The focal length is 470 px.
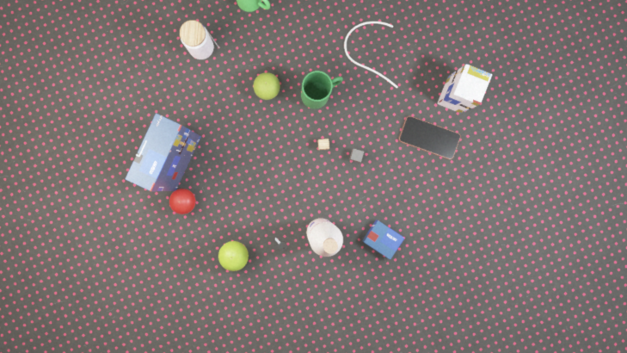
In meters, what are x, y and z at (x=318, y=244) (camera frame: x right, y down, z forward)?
(0.011, 0.149, 1.032)

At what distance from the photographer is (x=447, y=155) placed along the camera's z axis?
1.274 metres

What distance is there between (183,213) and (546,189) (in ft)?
3.168

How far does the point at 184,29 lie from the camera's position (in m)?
1.135

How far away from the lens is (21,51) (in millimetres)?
1231

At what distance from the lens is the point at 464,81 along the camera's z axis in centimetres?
115.7

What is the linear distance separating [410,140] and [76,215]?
36.15 inches

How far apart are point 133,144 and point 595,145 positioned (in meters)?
1.238

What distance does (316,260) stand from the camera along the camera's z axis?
125.7cm

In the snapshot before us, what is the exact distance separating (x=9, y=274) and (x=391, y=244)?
102.3 cm

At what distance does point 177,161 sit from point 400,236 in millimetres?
601

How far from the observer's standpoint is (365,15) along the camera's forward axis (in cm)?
128.1

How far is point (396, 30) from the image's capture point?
4.212ft

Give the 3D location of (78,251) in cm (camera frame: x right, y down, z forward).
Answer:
(-63.0, 20.2, 122.5)

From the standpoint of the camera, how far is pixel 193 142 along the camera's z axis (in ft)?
3.915

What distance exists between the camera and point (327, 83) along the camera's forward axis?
1210 mm

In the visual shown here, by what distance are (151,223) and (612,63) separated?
1.307m

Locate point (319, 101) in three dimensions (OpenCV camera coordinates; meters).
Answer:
(0.014, -0.184, 1.158)
